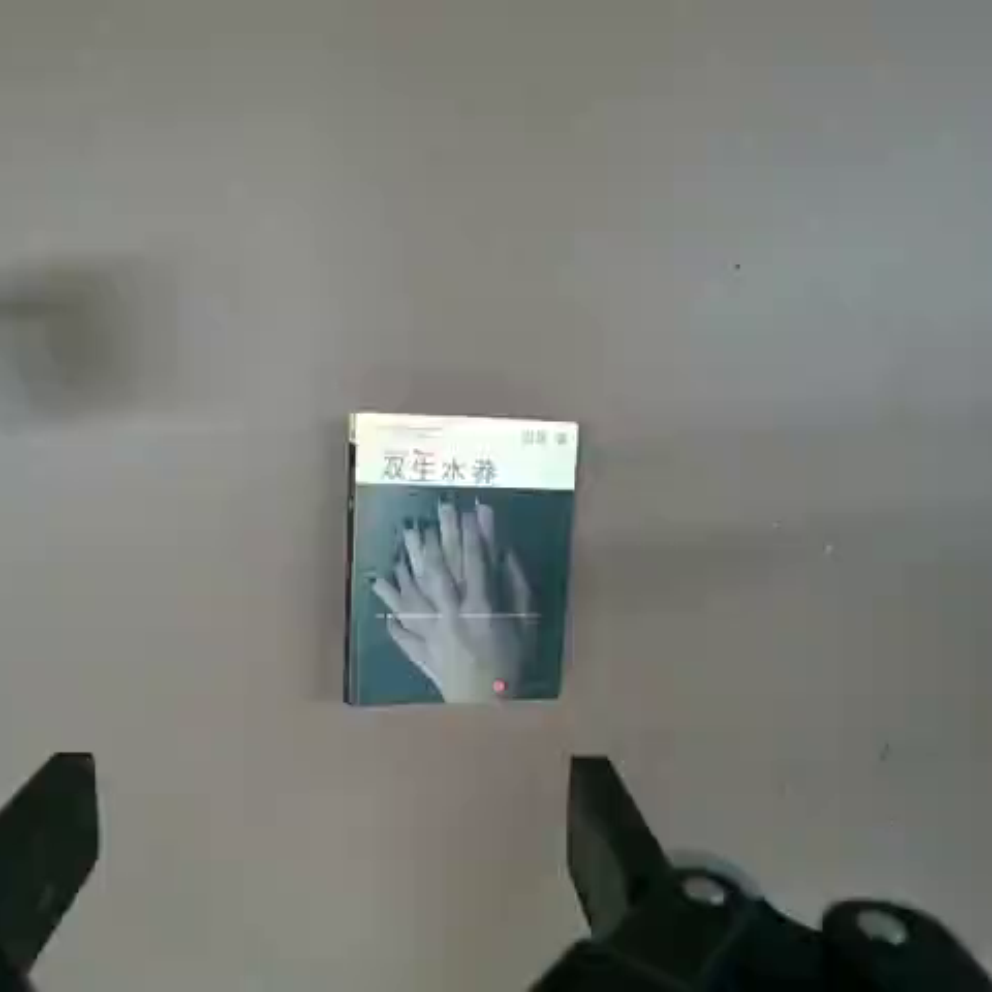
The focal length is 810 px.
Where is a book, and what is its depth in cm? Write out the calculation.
Pixel: (461, 501)
Edges: (458, 701), (464, 418)
Size in pixels = sqrt((464 - 458)^2 + (701 - 418)^2) = 283 px
True size: about 20.8 cm
Depth = focal length * true size / size in pixels = 810 * 20.8 / 283 = 59.5 cm
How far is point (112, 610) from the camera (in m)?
0.614
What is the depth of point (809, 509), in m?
0.602
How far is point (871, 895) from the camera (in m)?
0.642
